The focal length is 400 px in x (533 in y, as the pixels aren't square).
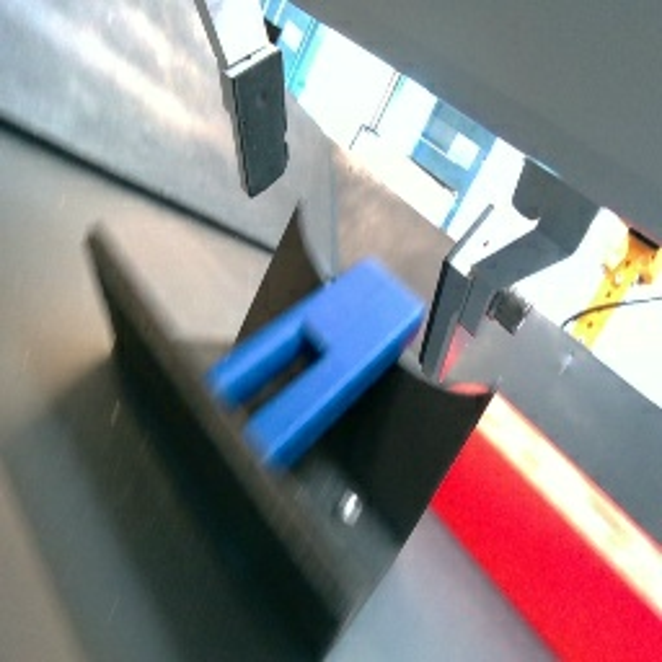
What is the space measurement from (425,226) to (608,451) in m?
0.333

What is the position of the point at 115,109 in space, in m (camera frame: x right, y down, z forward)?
(-0.164, -0.131, 0.315)

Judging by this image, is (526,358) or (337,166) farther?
(337,166)

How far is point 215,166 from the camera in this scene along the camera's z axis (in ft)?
1.361

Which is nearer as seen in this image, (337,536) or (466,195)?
(337,536)

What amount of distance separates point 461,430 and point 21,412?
15.6cm

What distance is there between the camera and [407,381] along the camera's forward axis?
0.181 metres

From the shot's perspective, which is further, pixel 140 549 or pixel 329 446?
pixel 329 446

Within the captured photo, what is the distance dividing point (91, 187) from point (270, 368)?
20.2cm

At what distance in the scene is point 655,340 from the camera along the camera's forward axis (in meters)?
2.091

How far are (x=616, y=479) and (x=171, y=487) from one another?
55.2 centimetres

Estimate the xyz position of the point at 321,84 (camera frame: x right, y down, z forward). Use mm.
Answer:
(-13, -1538, 3336)

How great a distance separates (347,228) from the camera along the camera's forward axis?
0.669 metres

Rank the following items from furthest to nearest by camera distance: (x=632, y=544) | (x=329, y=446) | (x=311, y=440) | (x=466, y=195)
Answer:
(x=466, y=195)
(x=632, y=544)
(x=329, y=446)
(x=311, y=440)

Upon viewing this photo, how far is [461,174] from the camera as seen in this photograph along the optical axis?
9.843 feet

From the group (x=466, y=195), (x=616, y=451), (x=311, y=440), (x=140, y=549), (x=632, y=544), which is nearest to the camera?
(x=140, y=549)

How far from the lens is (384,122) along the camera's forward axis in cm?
318.7

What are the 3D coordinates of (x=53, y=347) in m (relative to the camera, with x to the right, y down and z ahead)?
(-0.096, 0.005, 0.142)

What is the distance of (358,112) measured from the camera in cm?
317.2

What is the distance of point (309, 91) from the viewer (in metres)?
3.374

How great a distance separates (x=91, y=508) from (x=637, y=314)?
267.8 cm

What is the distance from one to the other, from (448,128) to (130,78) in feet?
10.300

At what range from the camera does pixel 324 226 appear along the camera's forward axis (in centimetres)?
63.8
